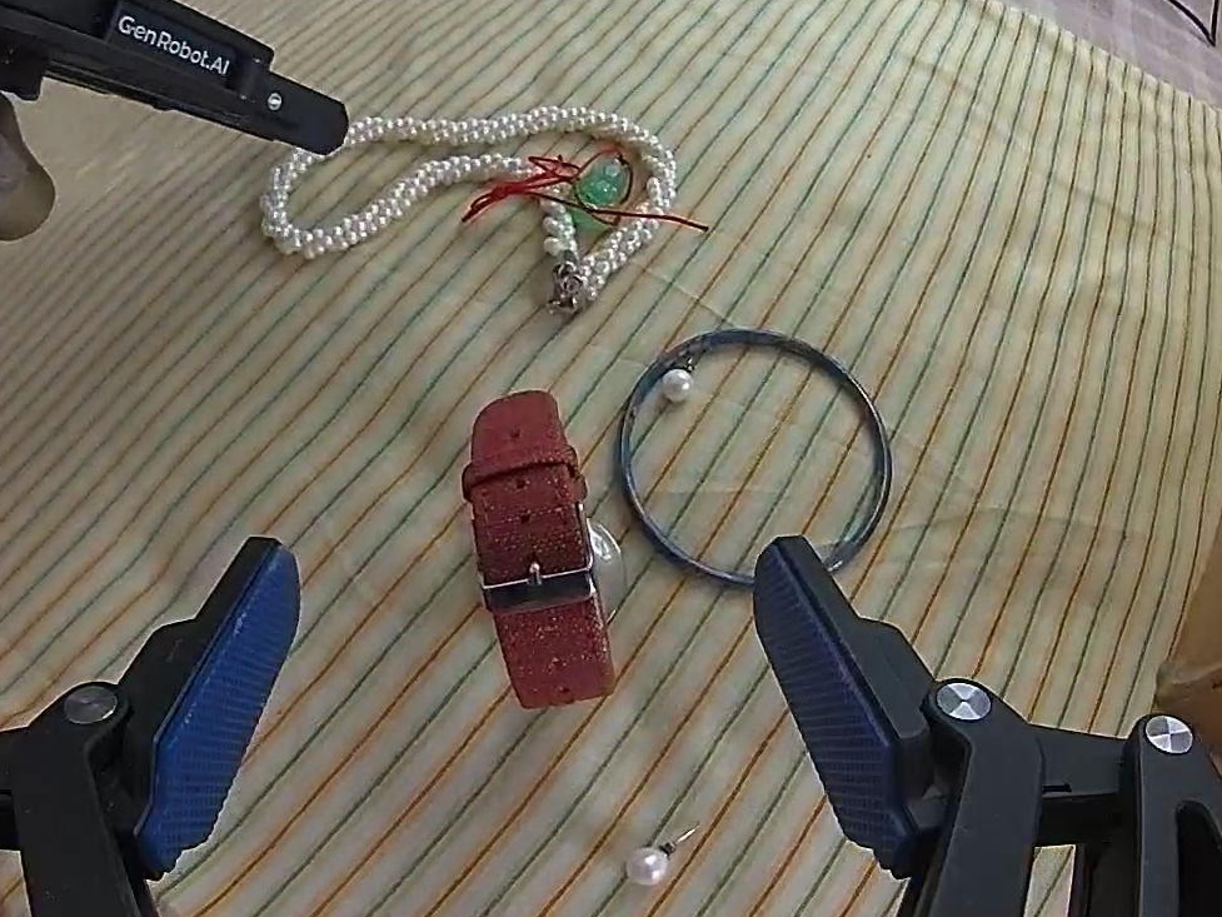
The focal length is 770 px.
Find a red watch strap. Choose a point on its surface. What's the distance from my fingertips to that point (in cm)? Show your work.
Where the fingertips would meet: at (532, 558), depth: about 12.9 cm
Red watch strap: at (524, 487), depth: about 13.4 cm
Ahead = object depth - fingertip depth = 13.4 - 12.9 = 0.5 cm
Right of the fingertips: about -0.1 cm
Down from the fingertips: about -1.2 cm
Total distance = sqrt(ahead^2 + right^2 + down^2) = sqrt(0.5^2 + (-0.1)^2 + (-1.2)^2) = 1.3 cm
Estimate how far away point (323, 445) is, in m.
0.201
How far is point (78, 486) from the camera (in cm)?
20.2
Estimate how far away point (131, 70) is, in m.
0.144
